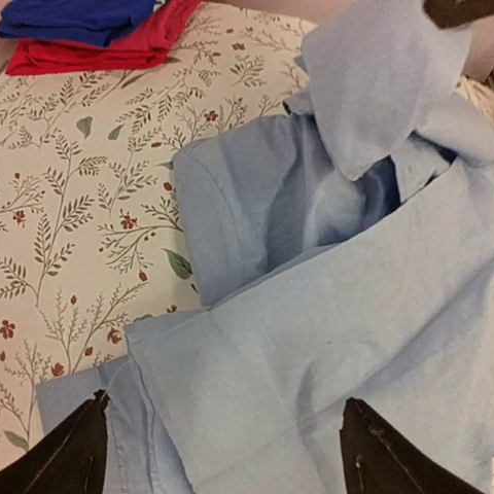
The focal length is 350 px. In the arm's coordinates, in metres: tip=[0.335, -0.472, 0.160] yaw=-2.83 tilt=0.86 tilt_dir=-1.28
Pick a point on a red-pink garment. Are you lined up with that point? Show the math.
Red-pink garment: pixel (145, 48)
Going straight down, the gripper lands at: (223, 404)
Offset right in the image ≈ -0.085 m
Offset up in the image ≈ 0.352 m
Image right, in the arm's axes = (cos(yaw), sin(yaw)) = (cos(-2.83), sin(-2.83)) = (-0.952, -0.307)
Image up, in the arm's axes = (-sin(yaw), cos(yaw)) = (0.307, -0.952)
Move = offset right × image right + offset up × image up = -0.085 × (-0.952, -0.307) + 0.352 × (0.307, -0.952) = (0.189, -0.309) m
Target = tip + move = (0.335, -0.472) + (0.189, -0.309) = (0.524, -0.781) m
Distance to move = √(0.189² + (-0.309)²) = 0.362 m
Lined up (within 0.02 m)? 0.362 ≥ 0.02, so no
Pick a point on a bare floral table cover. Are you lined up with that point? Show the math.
Bare floral table cover: pixel (39, 234)
Going straight down, the gripper lands at: (223, 404)
Offset right in the image ≈ -0.164 m
Offset up in the image ≈ 0.133 m
Image right, in the arm's axes = (cos(yaw), sin(yaw)) = (cos(-2.83), sin(-2.83)) = (-0.952, -0.307)
Image up, in the arm's axes = (-sin(yaw), cos(yaw)) = (0.307, -0.952)
Move = offset right × image right + offset up × image up = -0.164 × (-0.952, -0.307) + 0.133 × (0.307, -0.952) = (0.197, -0.076) m
Target = tip + move = (0.335, -0.472) + (0.197, -0.076) = (0.532, -0.548) m
Distance to move = √(0.197² + (-0.076)²) = 0.211 m
Lined up (within 0.02 m)? 0.211 ≥ 0.02, so no
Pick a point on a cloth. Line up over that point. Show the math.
Cloth: pixel (95, 23)
Going straight down, the gripper lands at: (223, 404)
Offset right in the image ≈ -0.132 m
Offset up in the image ≈ 0.344 m
Image right, in the arm's axes = (cos(yaw), sin(yaw)) = (cos(-2.83), sin(-2.83)) = (-0.952, -0.307)
Image up, in the arm's axes = (-sin(yaw), cos(yaw)) = (0.307, -0.952)
Move = offset right × image right + offset up × image up = -0.132 × (-0.952, -0.307) + 0.344 × (0.307, -0.952) = (0.231, -0.287) m
Target = tip + move = (0.335, -0.472) + (0.231, -0.287) = (0.566, -0.759) m
Distance to move = √(0.231² + (-0.287)²) = 0.368 m
Lined up before moving (within 0.02 m)? 0.368 ≥ 0.02, so no
